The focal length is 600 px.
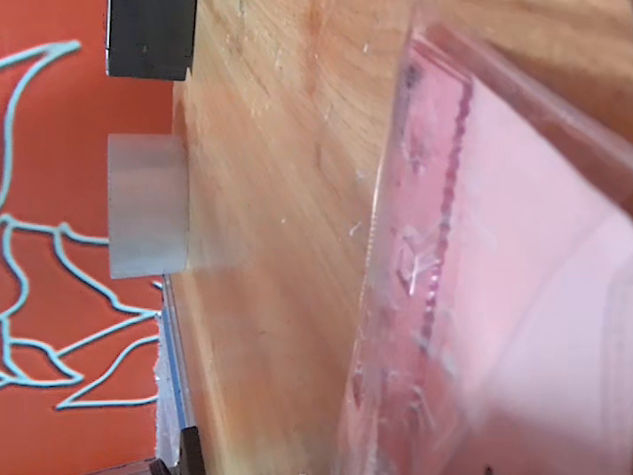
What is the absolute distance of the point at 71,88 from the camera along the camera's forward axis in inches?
20.93

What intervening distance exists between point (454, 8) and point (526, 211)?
0.040 meters

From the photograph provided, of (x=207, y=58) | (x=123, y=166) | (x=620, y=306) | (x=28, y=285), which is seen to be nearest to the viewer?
(x=620, y=306)

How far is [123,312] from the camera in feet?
2.140

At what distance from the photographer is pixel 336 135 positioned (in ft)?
0.541

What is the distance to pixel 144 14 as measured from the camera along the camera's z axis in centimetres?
37.2

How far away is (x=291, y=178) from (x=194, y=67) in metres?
0.208

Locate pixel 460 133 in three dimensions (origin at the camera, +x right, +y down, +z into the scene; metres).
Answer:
(0.025, -0.017, 0.100)

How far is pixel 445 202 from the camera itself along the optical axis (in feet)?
0.348

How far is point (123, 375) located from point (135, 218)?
0.301 meters

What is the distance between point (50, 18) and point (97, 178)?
13.0cm

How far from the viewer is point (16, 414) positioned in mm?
676

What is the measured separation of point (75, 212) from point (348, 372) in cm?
47.5

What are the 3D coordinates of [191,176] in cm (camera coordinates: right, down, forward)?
(-7.6, -4.0, 42.2)

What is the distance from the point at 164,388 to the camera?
0.612 meters

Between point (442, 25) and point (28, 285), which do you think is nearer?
point (442, 25)

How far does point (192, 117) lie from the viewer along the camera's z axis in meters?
0.403

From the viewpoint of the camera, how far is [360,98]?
14.7cm

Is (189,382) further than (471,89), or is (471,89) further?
(189,382)

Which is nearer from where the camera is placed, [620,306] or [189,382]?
[620,306]

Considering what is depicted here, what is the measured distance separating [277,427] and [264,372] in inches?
0.90

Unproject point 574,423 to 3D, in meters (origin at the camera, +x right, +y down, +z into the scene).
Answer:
(0.034, 0.023, 0.075)

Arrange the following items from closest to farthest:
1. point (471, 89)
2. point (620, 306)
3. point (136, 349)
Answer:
point (620, 306)
point (471, 89)
point (136, 349)
